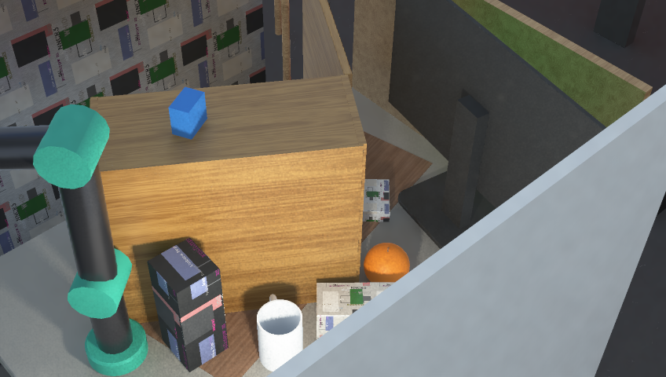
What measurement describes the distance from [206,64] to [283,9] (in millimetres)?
1090

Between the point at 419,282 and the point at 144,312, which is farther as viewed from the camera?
the point at 144,312

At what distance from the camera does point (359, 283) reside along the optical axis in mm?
1543

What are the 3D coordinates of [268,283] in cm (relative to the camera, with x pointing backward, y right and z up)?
(-154.8, -10.8, -15.8)

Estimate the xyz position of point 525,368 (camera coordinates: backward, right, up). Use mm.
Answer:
(-1505, 312, -292)

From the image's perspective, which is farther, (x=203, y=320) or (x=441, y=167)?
(x=441, y=167)

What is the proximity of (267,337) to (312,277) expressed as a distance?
0.510 feet

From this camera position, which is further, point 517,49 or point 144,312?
point 517,49

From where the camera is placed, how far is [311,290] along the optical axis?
1581 mm

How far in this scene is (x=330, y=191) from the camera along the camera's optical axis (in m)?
1.416

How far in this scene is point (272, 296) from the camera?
4.934ft

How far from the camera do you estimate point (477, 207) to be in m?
1.756

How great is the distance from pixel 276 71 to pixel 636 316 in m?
1.600

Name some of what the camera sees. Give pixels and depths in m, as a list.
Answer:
- box (376, 200): 1.740 m
- block (188, 113): 1.328 m

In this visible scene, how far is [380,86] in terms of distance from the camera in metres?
2.070

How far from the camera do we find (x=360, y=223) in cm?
148.4

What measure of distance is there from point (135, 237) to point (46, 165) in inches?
10.83

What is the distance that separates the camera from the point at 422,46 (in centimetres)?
164.5
